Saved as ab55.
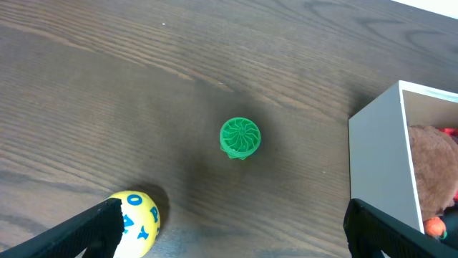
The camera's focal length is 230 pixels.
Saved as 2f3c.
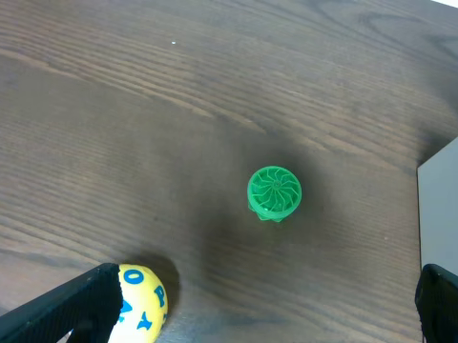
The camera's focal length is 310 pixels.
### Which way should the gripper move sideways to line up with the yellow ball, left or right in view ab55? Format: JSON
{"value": "left"}

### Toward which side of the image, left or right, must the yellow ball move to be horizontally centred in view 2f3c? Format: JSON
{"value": "right"}

